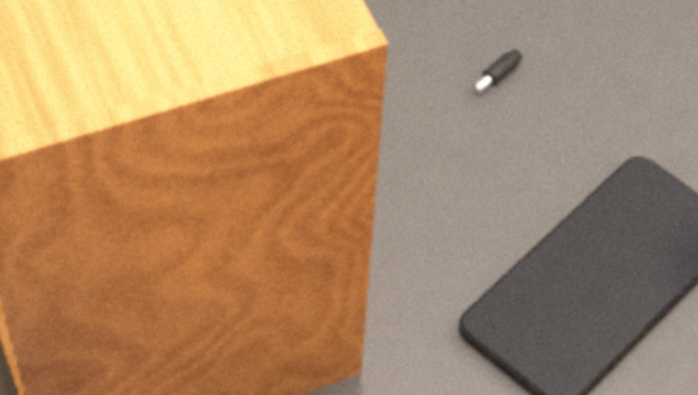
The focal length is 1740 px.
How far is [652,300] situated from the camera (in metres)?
0.878

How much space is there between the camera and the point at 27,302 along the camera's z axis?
27.26 inches

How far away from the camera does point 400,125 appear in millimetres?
946

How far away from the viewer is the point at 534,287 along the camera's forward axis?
0.880 metres

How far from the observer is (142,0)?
65.9 centimetres

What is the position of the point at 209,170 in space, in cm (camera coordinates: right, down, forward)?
(-5.3, -1.0, 67.0)

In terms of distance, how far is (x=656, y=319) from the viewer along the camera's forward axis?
0.873 metres

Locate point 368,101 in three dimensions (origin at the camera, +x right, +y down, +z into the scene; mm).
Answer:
(8, -37, 675)

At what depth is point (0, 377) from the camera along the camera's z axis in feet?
2.788

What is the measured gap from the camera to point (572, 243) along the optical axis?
0.896 metres
